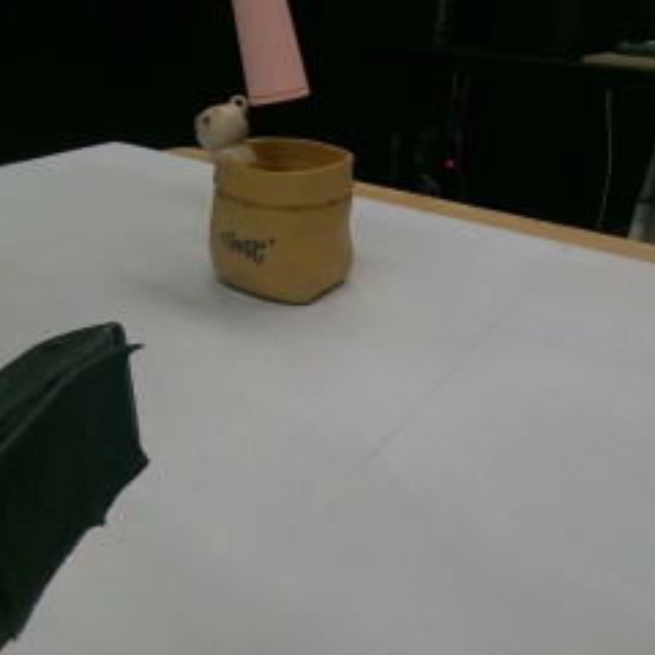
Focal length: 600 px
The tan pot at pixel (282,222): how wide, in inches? 3.0 in
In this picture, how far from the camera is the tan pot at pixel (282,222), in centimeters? 31.2 cm
